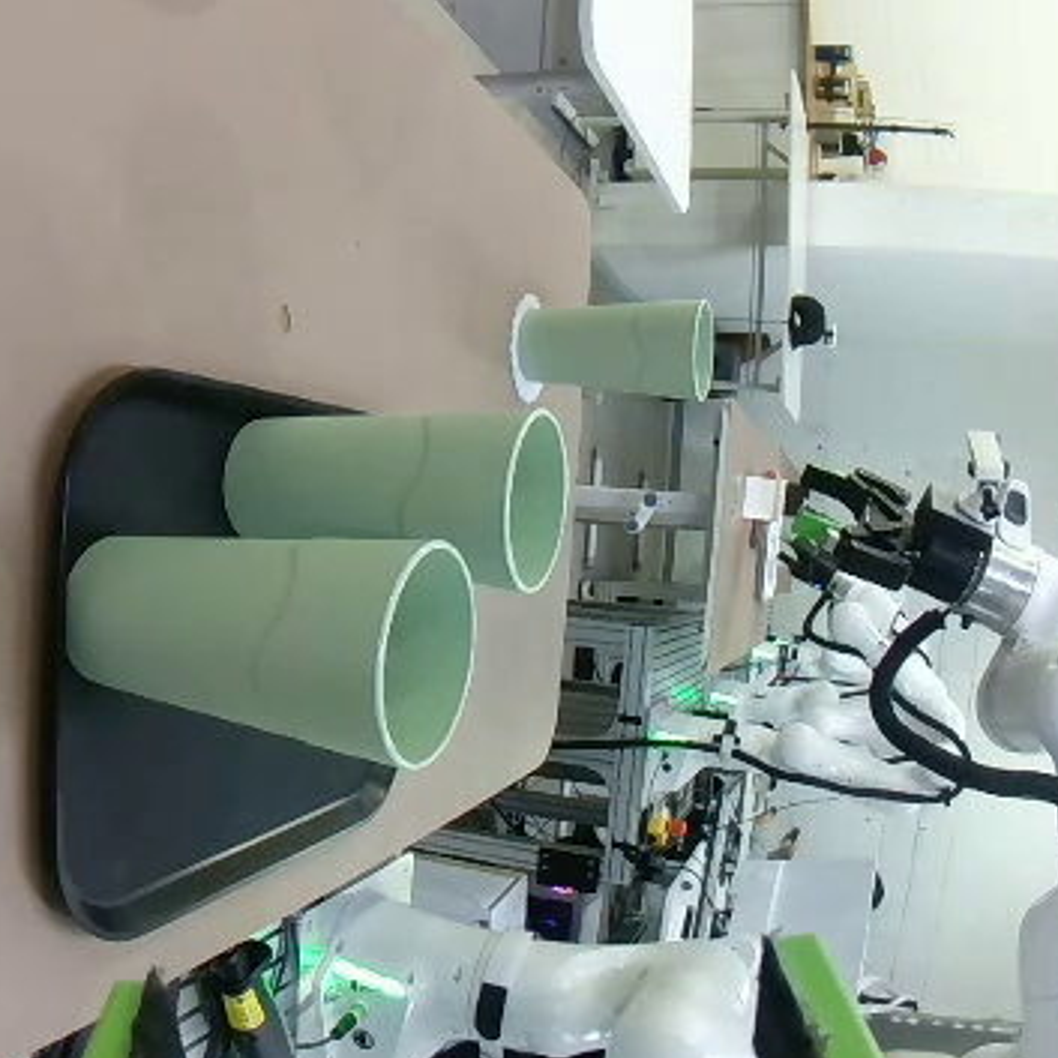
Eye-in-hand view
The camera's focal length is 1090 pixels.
Prompt: Suppose a robot drags the cup a little to the left. Relative to the image, is that away from the centre or toward the centre?
Response: away from the centre

Prompt: Would pulling the cup to the right bring it closer to the centre of the photo?
Response: yes

